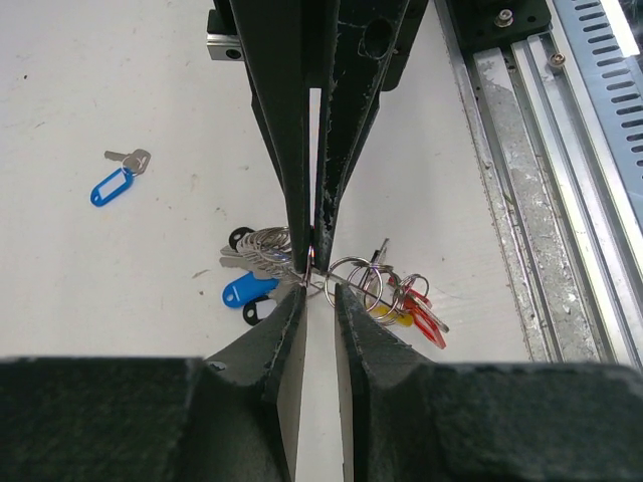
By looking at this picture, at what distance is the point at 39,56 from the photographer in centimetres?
44.3

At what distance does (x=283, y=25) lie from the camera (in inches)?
3.88

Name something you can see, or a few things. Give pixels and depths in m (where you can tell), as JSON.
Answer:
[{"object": "metal rail", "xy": [563, 151], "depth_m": 0.287}, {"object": "silvery keyring", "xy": [270, 239]}]

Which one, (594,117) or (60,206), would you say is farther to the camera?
(60,206)

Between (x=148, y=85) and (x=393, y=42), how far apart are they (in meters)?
0.365

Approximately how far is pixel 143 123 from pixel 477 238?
32.4cm

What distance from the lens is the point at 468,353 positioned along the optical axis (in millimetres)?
263

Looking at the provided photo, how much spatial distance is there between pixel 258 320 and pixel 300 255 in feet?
0.575

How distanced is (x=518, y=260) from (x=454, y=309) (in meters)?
0.057

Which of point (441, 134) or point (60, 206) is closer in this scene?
point (441, 134)

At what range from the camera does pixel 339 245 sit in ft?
0.997

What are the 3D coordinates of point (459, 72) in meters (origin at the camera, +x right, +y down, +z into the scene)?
(0.113, -0.141, 0.321)

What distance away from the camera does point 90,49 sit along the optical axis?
427mm

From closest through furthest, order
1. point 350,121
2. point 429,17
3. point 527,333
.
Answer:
point 350,121, point 527,333, point 429,17

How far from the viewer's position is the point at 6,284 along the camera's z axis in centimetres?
36.9

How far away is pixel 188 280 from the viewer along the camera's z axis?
0.326m

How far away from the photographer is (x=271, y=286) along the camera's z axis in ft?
0.993

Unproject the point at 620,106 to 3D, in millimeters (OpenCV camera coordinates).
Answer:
(219, -101, 286)
